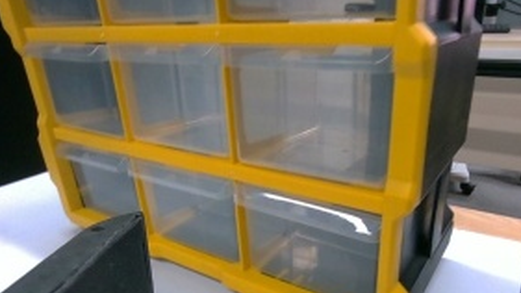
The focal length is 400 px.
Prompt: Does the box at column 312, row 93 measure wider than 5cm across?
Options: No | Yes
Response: Yes

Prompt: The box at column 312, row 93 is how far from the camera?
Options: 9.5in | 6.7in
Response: 9.5in

